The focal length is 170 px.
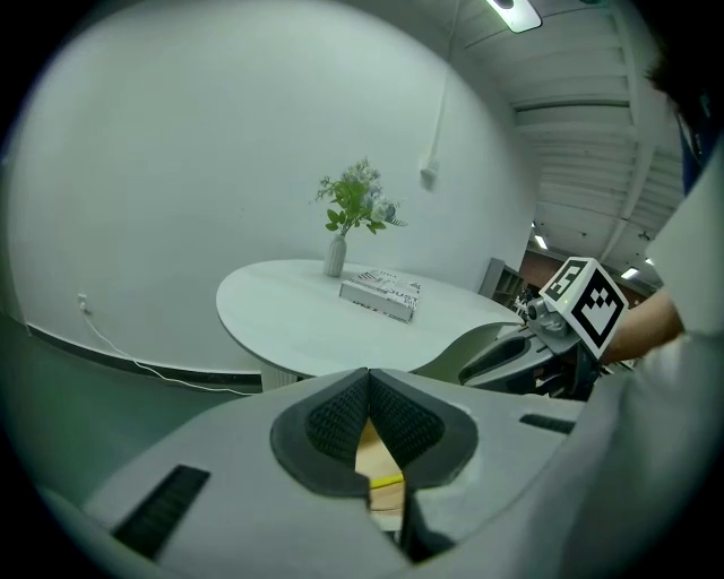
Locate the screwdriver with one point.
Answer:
(387, 481)

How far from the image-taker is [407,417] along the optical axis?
65 millimetres

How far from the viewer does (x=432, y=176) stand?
2.616 ft

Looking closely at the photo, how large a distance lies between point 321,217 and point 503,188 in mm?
1571

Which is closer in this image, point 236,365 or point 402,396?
point 402,396

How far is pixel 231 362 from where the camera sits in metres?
0.694

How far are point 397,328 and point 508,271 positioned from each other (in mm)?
1748

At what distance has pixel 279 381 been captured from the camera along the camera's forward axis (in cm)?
31.8

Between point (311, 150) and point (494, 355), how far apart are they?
799 mm

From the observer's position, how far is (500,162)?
39.15 inches

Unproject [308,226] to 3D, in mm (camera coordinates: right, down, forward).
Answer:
(-223, -244, 644)

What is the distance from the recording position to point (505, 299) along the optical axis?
158.2cm

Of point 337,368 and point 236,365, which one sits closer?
point 337,368

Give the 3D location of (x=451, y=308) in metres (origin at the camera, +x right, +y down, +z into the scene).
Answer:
(0.294, 0.069, 0.533)

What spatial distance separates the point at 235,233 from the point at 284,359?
1.958ft

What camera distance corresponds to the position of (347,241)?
0.742 metres

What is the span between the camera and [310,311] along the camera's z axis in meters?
0.292

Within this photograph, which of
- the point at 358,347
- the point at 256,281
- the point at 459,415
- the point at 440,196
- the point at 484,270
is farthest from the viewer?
the point at 484,270
